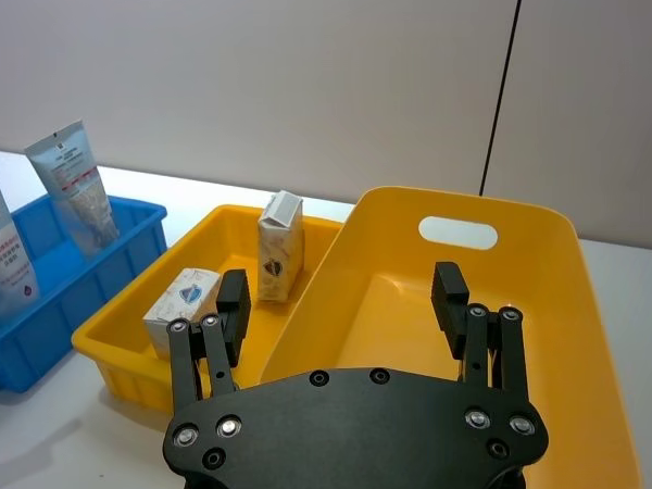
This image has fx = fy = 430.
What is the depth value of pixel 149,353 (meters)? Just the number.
0.398

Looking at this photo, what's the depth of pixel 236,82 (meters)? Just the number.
0.570

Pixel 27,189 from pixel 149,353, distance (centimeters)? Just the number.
47.2

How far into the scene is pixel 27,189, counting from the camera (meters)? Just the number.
0.686

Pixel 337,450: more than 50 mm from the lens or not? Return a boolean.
true

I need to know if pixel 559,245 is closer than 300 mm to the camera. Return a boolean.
false

